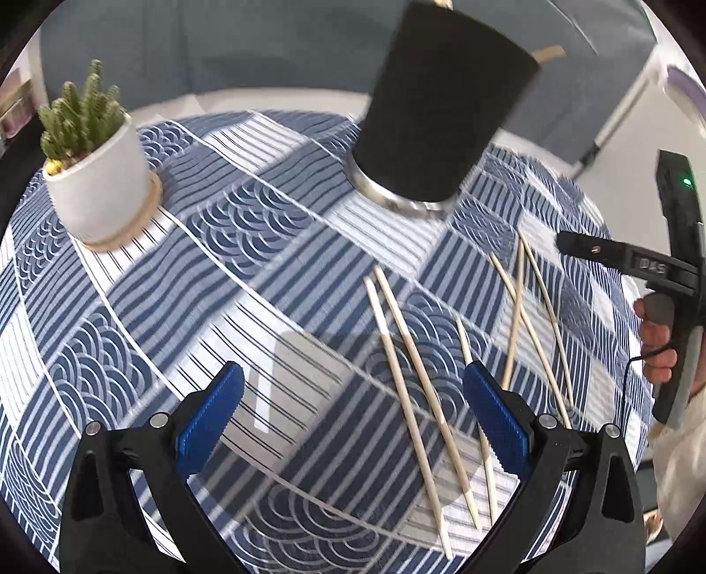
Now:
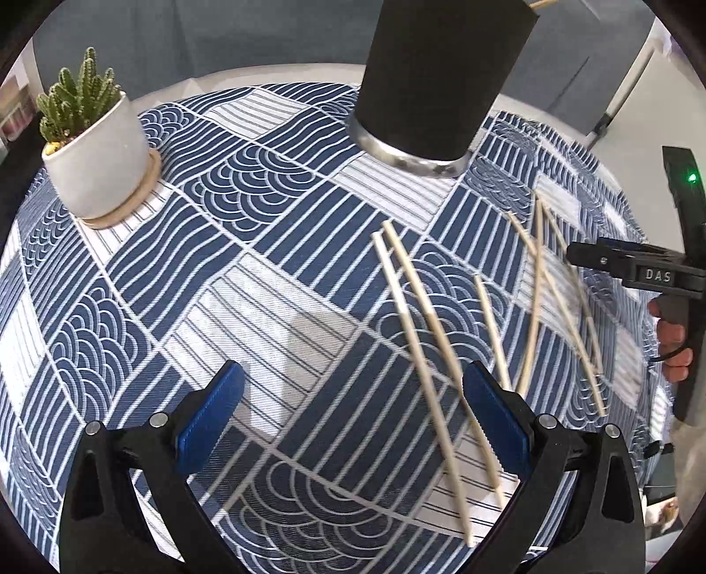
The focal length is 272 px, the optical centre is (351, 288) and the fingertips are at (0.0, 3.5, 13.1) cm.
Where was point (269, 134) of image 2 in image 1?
[268, 167]
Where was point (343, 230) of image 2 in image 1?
[336, 273]
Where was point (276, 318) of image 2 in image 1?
[275, 358]
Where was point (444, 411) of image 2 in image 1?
[424, 442]
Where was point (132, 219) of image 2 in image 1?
[132, 247]
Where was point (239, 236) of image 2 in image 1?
[238, 275]
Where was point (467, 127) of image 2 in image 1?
[459, 169]
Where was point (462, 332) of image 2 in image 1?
[442, 372]
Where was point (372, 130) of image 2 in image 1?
[367, 171]
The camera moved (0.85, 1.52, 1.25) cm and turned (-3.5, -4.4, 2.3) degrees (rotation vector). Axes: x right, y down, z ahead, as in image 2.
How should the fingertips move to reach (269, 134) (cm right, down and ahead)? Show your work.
In image 1: (268, 167)
Lens distortion: too large to triangulate
Depth by eye ~ 19.0 cm
Right of the camera ~ -6.7 cm
Down from the camera ~ -12.6 cm
From the fingertips = (right, down, depth) - fingertips = (-6.7, -12.6, 19.0) - (0.0, 3.5, 13.1) = (-6.7, -16.1, 5.9) cm
Would the fingertips close on that exact spot? no
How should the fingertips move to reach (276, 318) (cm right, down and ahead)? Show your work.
In image 1: (275, 358)
Lens distortion: small
With the camera's turn undone = (275, 358) rotated by (3.5, 4.4, -2.3) degrees = (300, 342)
Disparity in x = 300 - 276 = 24 px
Pixels from centre = 300 - 351 = -51 px
Depth = (focal length * move right - pixels from centre * move ahead) / disparity = (272 * 0.85 - (-51) * 1.25) / 24 = (231.2 - (-63.75)) / 24 = 294.95 / 24 = 12.3 cm
Right of the camera = (x - centre x) * depth / focal length = (276 - 351) * 12.3 / 272 = -3.4 cm
Down from the camera = (y - centre y) * depth / focal length = (318 - 288) * 12.3 / 272 = 1.4 cm
From the fingertips = (right, down, depth) - fingertips = (-3.4, 1.4, 12.3) - (0.0, 3.5, 13.1) = (-3.4, -2.1, -0.8) cm
Would the fingertips close on that exact spot? no
